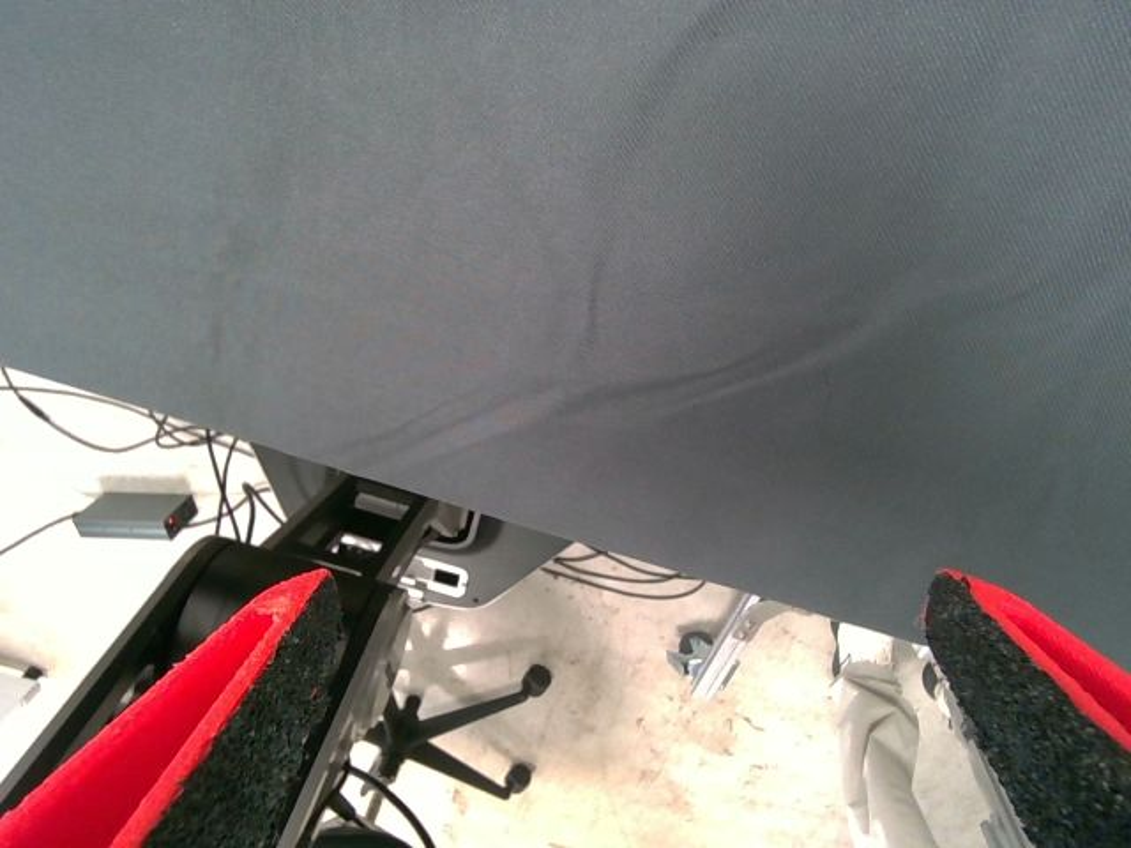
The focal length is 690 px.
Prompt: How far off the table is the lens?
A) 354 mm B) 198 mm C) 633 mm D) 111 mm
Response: B

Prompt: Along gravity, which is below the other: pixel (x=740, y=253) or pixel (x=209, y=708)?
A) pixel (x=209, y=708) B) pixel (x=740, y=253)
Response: B

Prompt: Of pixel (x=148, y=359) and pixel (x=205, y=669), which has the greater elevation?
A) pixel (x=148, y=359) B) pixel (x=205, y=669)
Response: B

